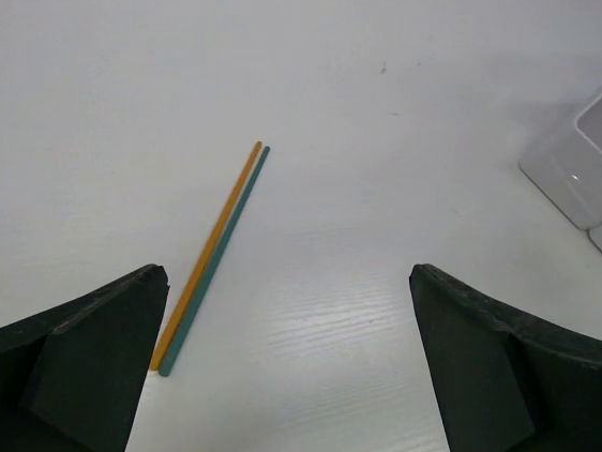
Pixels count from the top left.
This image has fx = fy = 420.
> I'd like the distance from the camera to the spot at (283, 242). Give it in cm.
Roughly 31.6 cm from the viewpoint.
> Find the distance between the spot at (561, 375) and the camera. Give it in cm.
Depth: 6.4 cm.
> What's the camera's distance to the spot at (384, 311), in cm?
Roughly 31.6 cm.
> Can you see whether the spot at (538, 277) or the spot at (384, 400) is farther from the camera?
The spot at (538, 277), by depth.
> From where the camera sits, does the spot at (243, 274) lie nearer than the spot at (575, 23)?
Yes
